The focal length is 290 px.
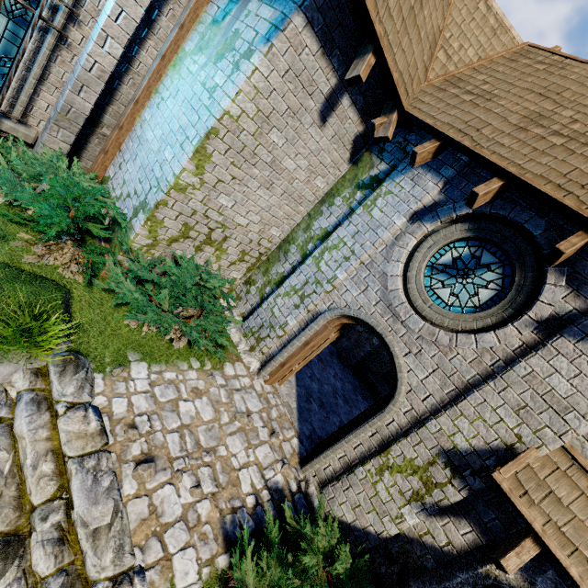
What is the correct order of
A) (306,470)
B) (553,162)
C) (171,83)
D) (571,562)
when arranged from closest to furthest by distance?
(571,562) < (553,162) < (306,470) < (171,83)

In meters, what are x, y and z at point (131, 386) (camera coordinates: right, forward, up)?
(-2.57, 4.65, -1.46)

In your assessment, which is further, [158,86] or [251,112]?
[158,86]

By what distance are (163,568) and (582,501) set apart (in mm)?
5024

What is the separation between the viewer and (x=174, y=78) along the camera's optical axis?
5.84m

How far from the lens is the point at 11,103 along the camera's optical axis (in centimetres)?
554

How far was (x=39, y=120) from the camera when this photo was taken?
5.91 metres

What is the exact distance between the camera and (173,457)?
431 centimetres

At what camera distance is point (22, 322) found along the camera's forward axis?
402cm

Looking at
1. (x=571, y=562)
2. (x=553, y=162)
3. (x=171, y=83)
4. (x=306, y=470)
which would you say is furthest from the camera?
(x=171, y=83)

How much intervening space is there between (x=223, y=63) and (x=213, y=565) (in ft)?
24.0

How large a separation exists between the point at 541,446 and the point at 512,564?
1.39 meters

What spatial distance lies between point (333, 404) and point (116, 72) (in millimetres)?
9243

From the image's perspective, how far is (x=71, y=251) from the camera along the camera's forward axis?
17.3 feet

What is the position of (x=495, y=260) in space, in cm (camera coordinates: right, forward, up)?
(330, 481, 55)

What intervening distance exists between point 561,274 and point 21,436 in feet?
24.0

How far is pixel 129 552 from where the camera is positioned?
11.0 feet

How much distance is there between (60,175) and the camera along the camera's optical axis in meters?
5.45

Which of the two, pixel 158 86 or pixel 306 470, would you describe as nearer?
pixel 306 470

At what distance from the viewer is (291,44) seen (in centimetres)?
439

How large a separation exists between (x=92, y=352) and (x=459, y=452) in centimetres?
582

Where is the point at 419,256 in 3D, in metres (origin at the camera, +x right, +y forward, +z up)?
(2.29, 5.37, 0.68)
